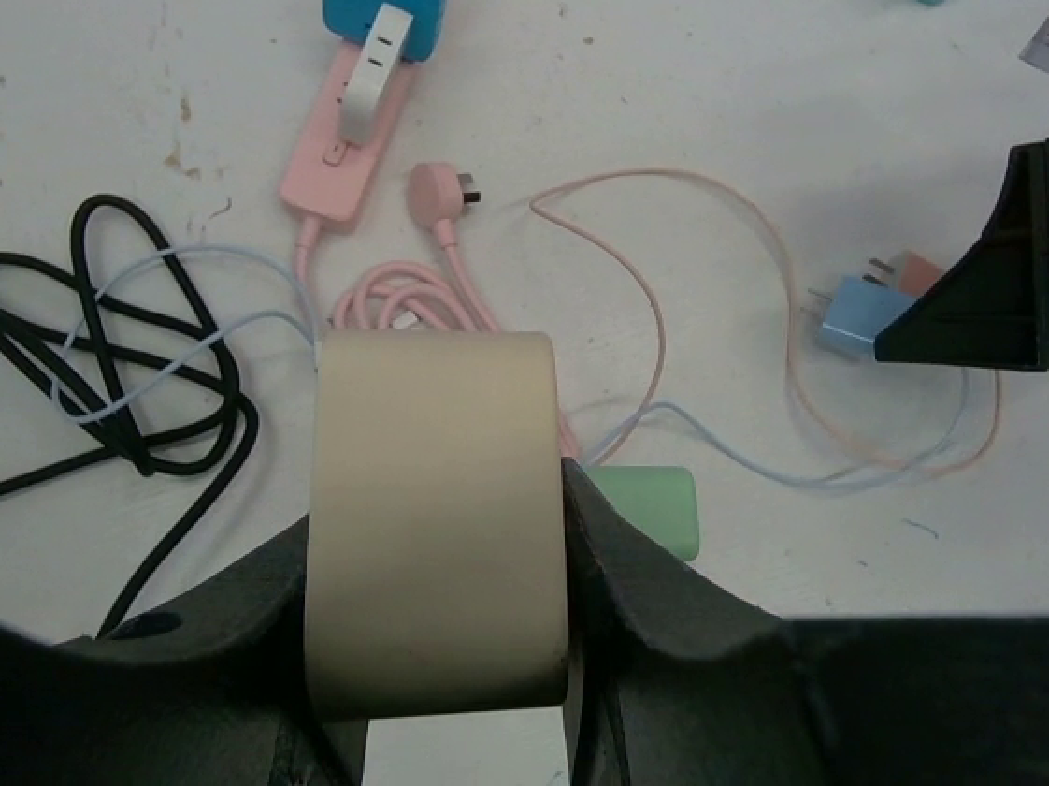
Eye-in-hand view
<question>Which direction on screen, down or up, brings the beige block at pixel <436, 429> to the white plug?</question>
<answer>up</answer>
<question>With the gripper camera view in mind, would the beige block at pixel <436, 429> be narrower than 60 millimeters? Write 1 for yes and 0 for no.</question>
<answer>1</answer>
<question>Thinking about the beige block at pixel <436, 429>, would the white plug need to go farther away from the camera or closer to the camera to end up in the same spot?</question>
<answer>closer</answer>
<question>Tell me: is the beige block at pixel <436, 429> closer to or farther from the camera than the pink power strip?</question>
<answer>closer</answer>
